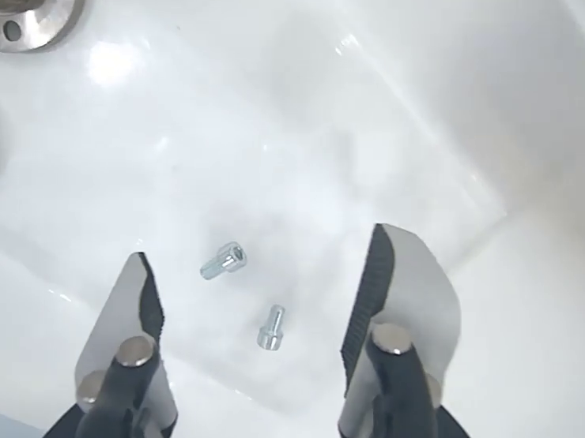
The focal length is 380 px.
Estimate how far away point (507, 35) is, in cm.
14.8
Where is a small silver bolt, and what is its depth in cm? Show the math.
Pixel: (230, 257)
Edge pixels: (200, 272), (244, 251)
Size in the image = sqrt((244 - 200)**2 + (272 - 251)**2) = 49 px
Real size ~ 2.4 cm
Depth = focal length * real size / size in the image = 380 * 2.4 / 49 = 18.6 cm
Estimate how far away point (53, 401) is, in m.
0.23
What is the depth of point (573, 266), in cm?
19.8
